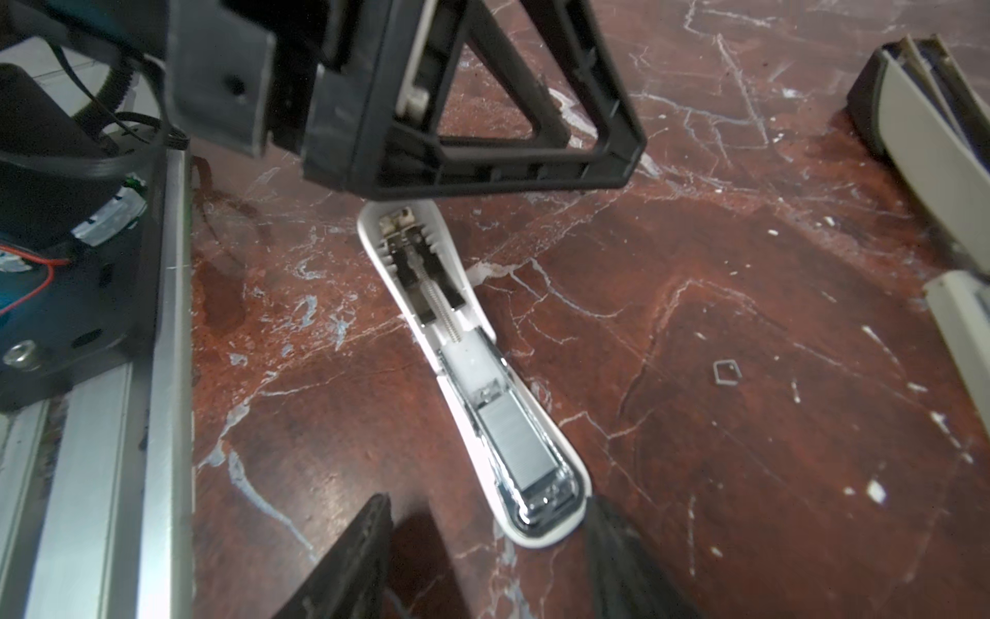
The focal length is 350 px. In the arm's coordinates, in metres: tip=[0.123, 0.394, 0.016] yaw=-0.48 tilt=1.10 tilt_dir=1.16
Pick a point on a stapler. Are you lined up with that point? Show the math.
Stapler: pixel (471, 375)
Going straight down, the gripper lands at: (482, 516)
Offset right in the picture ≈ -0.003 m
Offset up in the picture ≈ 0.040 m
Picture right, in the arm's axes = (cos(yaw), sin(yaw)) = (cos(-0.48), sin(-0.48)) = (0.887, -0.462)
Picture up, in the arm's axes = (-sin(yaw), cos(yaw)) = (0.462, 0.887)
Move = offset right · picture right + offset up · picture up = -0.003 · (0.887, -0.462) + 0.040 · (0.462, 0.887) = (0.016, 0.037) m
Target = tip + move = (0.123, 0.394) + (0.016, 0.037) = (0.139, 0.431) m
Length of the move = √(0.016² + 0.037²) = 0.040 m
Lined up (within 0.02 m)? 0.040 ≥ 0.02, so no
